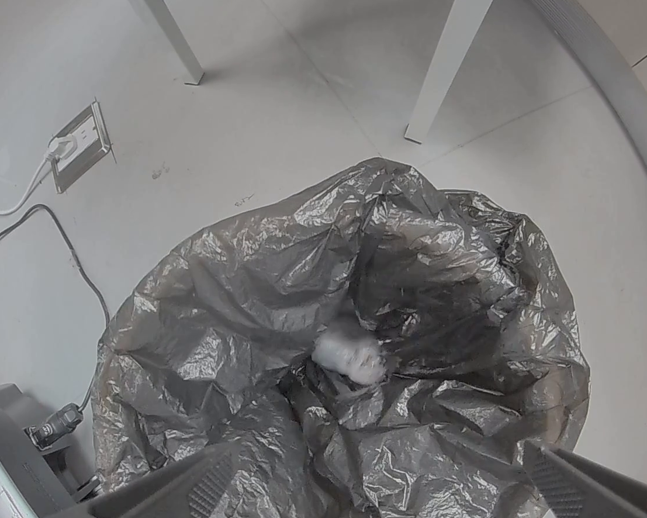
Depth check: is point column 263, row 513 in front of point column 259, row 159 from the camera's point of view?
Yes.
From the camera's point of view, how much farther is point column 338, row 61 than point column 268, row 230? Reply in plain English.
Point column 338, row 61 is 283 millimetres farther back.
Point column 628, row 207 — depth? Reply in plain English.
355 millimetres from the camera.
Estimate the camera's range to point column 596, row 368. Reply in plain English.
324 millimetres.
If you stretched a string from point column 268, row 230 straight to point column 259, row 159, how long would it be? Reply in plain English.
It's about 298 millimetres.
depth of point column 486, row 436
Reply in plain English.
Around 123 millimetres.
